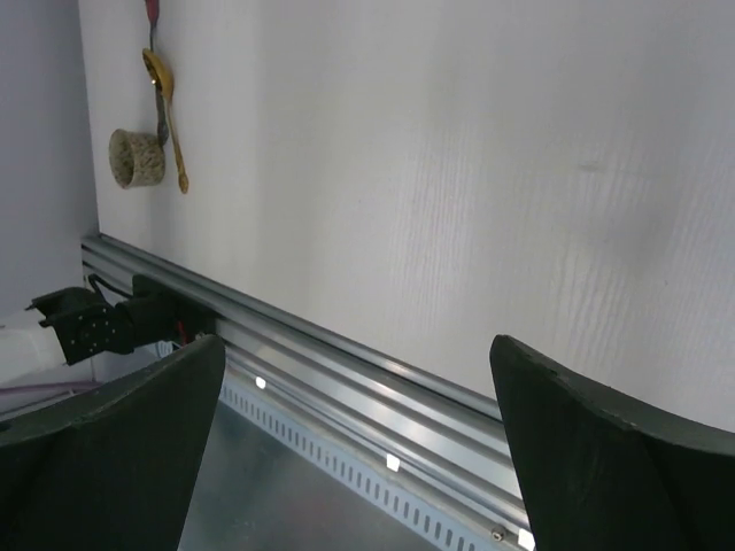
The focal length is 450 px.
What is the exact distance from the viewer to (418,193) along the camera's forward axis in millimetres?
334

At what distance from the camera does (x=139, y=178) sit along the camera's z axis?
55.3 cm

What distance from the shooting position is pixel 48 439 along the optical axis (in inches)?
2.63

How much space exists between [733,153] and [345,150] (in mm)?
253

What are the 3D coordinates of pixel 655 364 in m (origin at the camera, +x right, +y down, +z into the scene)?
(0.167, 0.049, 0.258)

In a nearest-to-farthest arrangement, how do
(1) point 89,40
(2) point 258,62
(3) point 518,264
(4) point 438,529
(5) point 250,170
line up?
1. (3) point 518,264
2. (4) point 438,529
3. (2) point 258,62
4. (5) point 250,170
5. (1) point 89,40

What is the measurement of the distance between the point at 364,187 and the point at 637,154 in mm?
193

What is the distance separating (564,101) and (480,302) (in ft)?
0.455

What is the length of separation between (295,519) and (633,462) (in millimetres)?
523

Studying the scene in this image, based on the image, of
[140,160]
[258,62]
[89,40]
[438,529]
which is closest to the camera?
[438,529]

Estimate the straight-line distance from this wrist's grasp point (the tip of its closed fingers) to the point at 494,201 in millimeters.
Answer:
188

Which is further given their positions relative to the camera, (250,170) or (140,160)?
(140,160)

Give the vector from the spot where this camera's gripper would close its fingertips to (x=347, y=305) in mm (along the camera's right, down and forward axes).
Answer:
(-14, 3, 255)

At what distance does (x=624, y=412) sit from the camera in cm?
8.3

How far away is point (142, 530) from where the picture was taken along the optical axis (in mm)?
94

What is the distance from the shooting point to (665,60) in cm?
22.8

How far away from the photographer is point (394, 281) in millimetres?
365

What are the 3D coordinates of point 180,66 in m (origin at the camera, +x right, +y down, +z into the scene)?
(-0.208, -0.237, 0.496)

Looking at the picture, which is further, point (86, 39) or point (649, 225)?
point (86, 39)

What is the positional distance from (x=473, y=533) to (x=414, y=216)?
0.845 feet

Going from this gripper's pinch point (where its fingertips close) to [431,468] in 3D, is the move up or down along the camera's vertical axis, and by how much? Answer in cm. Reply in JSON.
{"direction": "down", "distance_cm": 14.0}

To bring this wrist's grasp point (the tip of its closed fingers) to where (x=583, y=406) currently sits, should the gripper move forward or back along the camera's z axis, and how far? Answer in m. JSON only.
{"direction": "back", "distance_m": 0.061}

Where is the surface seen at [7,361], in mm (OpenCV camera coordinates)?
(-361, 82, 446)

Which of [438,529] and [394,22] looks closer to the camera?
[394,22]

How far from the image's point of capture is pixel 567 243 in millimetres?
274

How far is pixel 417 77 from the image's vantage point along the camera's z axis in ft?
1.038

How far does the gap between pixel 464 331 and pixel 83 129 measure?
2.424ft
